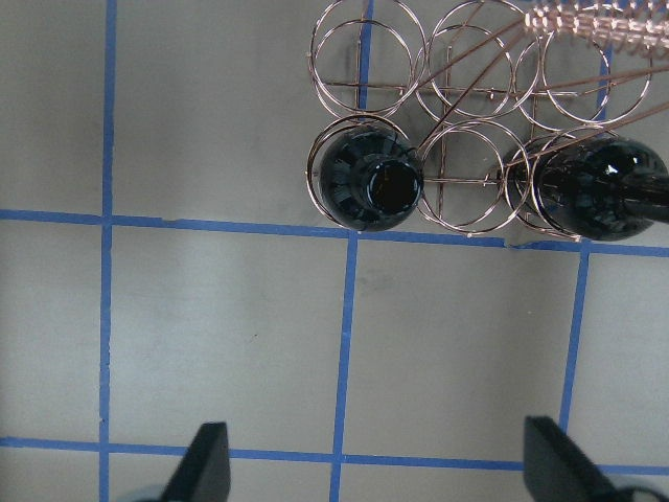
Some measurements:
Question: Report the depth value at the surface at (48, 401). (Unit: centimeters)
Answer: 49.9 cm

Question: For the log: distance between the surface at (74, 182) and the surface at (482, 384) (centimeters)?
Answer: 46.0 cm

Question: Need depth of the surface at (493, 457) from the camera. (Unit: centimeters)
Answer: 51.6 cm

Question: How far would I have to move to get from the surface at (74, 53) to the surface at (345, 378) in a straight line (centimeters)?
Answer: 41.4 cm

